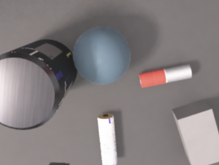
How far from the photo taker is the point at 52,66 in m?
0.245

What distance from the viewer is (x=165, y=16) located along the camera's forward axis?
32.3cm

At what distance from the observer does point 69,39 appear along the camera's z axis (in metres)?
0.336

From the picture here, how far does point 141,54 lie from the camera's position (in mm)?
337

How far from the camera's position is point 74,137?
37.2 centimetres

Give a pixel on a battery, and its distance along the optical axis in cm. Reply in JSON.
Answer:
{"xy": [165, 75], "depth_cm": 32.5}

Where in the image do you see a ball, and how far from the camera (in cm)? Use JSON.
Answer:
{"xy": [101, 55], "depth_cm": 27.3}

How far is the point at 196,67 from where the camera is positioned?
0.339 meters

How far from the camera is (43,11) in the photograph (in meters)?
0.328

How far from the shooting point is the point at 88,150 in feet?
1.237

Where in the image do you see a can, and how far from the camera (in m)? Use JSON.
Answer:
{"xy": [27, 84], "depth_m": 0.238}

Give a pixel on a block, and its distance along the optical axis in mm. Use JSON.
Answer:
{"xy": [199, 133], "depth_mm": 325}
